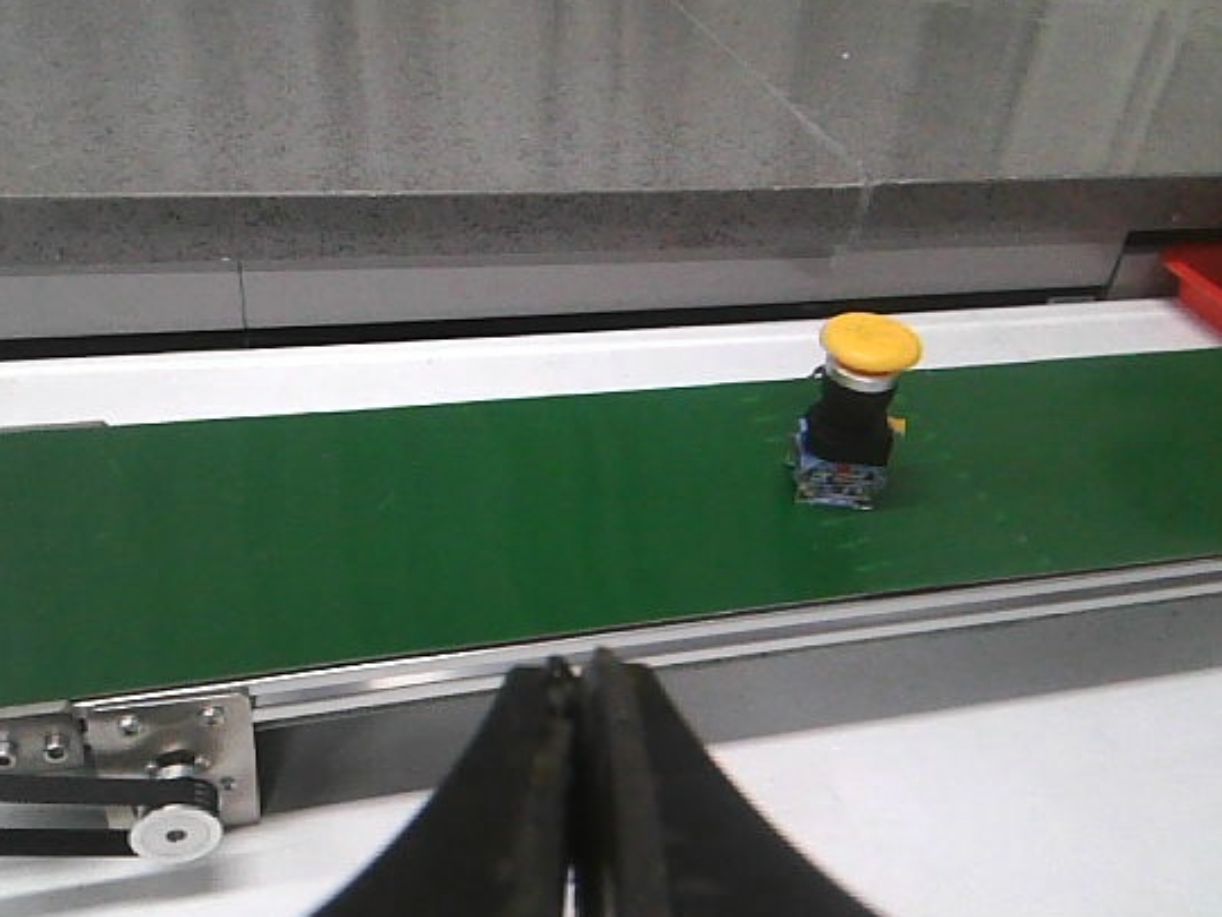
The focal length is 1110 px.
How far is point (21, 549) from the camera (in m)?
0.401
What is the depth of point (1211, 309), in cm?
75.1
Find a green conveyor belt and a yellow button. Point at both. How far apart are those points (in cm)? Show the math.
Green conveyor belt: at (48, 564), depth ≈ 39.4 cm
Yellow button: at (863, 340), depth ≈ 42.9 cm
Gap in the image plane ≈ 30.8 cm
Depth gap = 42.9 − 39.4 = 3.5 cm
Straight-line distance = √(gap in the image plane² + depth gap²) = √(30.8² + 3.5²) = 31.0 cm
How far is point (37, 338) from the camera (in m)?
0.626
